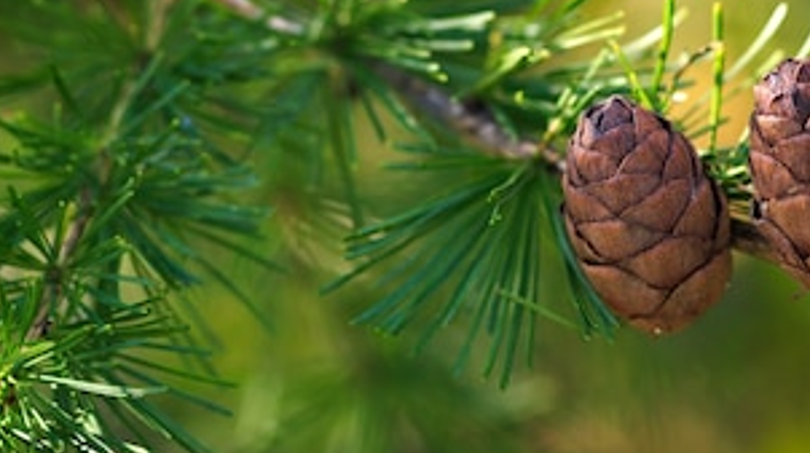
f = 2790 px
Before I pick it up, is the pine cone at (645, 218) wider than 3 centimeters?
No.
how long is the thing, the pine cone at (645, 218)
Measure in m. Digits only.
0.029
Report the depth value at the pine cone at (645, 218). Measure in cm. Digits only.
33.9
